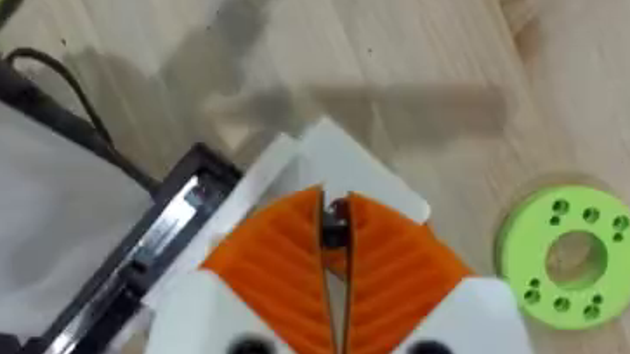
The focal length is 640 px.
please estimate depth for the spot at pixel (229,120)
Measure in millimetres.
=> 388
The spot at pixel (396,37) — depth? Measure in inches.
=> 15.0
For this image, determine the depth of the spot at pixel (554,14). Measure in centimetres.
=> 38.0
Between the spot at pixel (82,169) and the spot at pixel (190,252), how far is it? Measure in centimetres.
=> 4.2
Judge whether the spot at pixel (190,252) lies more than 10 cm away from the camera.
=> Yes
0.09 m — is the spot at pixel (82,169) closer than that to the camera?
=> No
